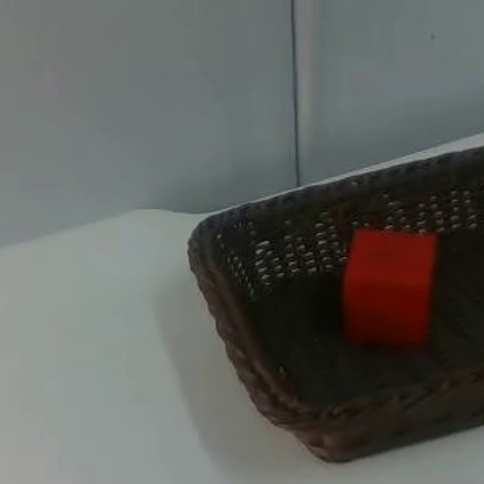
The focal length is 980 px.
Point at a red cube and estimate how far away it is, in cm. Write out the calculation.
Location: (387, 278)
Edges: (382, 343), (393, 232)
Size in pixels = √((393 − 382)² + (343 − 232)²) = 112 px
True size ≈ 6.7 cm
Depth = focal length × true size ÷ size in pixels = 980 × 6.7 ÷ 112 = 58.6 cm
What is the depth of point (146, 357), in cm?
63.7
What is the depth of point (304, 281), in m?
0.644
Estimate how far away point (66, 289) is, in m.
0.691
